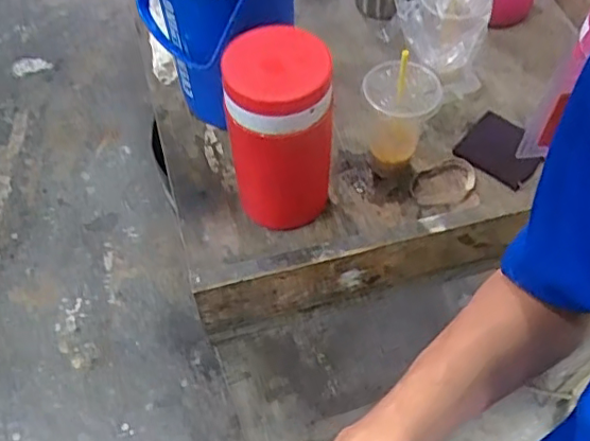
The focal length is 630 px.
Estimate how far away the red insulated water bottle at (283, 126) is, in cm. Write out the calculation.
Opposite edges: (276, 25), (276, 229)
Real size ≈ 23.6 cm
Size in pixels = 229 - 25 = 204 px
Distance = focal length × real size / size in pixels = 630 × 23.6 / 204 = 72.9 cm
